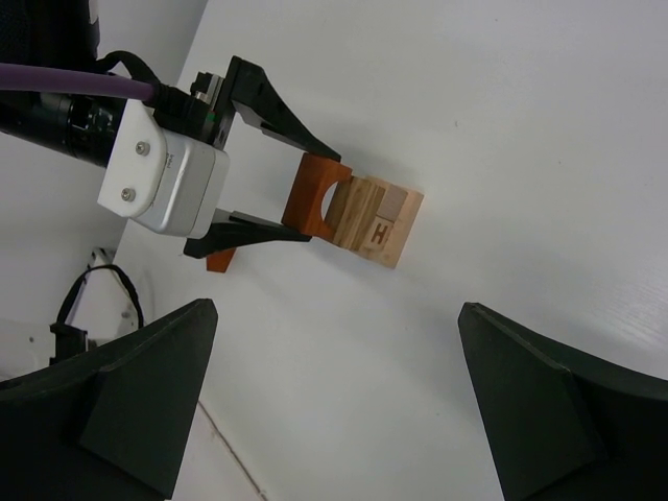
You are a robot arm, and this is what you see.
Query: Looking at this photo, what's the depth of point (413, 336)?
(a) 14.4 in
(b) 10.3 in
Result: a
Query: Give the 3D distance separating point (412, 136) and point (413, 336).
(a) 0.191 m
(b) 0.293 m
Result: a
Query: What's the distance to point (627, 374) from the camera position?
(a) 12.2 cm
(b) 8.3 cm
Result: b
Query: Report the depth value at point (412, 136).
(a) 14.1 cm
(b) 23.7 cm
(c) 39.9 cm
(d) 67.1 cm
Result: c
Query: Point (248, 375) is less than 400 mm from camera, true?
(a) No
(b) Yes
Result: a
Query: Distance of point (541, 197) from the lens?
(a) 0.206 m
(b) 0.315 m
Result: b
